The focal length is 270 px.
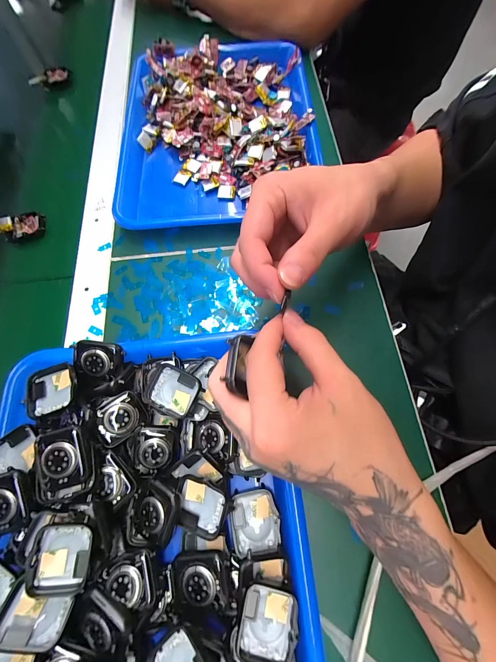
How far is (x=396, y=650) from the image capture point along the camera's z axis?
0.657 feet

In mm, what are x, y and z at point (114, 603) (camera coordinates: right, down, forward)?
(-89, 182, 182)

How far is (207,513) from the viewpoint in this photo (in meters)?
0.216

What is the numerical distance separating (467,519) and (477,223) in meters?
0.398

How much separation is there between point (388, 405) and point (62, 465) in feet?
0.922

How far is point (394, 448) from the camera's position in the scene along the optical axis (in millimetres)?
145

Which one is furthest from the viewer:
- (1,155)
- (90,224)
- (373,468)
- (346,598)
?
(1,155)

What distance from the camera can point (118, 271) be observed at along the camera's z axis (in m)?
0.317

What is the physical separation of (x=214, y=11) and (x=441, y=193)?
49.1cm

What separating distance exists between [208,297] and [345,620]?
0.979 ft

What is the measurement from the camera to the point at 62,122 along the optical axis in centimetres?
104.4

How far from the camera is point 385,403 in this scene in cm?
26.7

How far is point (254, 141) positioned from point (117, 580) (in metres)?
0.448

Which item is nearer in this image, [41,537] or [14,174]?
[41,537]

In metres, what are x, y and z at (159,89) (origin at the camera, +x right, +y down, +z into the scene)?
(-0.126, -0.343, 0.387)

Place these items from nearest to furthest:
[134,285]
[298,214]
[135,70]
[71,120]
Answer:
1. [298,214]
2. [134,285]
3. [135,70]
4. [71,120]

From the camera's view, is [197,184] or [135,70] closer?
[197,184]

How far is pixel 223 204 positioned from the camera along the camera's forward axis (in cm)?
34.3

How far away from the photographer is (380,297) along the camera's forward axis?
0.289 metres

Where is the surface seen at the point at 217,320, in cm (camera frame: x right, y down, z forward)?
(-3.2, -1.1, 29.0)

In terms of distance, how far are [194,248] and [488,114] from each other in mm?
292

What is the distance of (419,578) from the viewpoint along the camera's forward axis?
0.139 m

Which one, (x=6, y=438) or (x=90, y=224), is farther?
(x=90, y=224)
